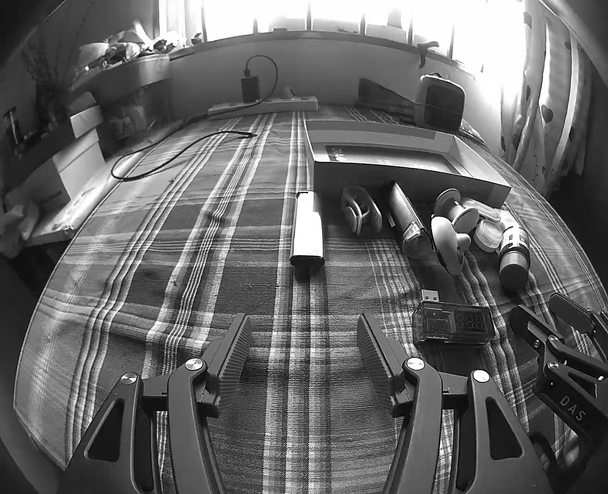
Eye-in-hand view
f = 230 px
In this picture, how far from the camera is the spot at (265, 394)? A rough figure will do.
around 10 centimeters
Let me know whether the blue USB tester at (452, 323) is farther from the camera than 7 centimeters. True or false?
true
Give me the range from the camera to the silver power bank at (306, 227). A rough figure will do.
around 16 centimeters
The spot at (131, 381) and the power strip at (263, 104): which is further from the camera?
the power strip at (263, 104)
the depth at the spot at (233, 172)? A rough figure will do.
around 25 centimeters
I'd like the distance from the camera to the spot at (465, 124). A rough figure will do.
around 45 centimeters
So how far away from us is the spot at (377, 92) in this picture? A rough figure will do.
around 48 centimeters
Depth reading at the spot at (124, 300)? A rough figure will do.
around 13 centimeters
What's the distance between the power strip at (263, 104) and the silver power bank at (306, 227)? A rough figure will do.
around 44 centimeters
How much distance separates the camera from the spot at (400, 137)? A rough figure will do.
around 29 centimeters
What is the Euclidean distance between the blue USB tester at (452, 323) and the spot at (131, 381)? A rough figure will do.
around 15 centimeters
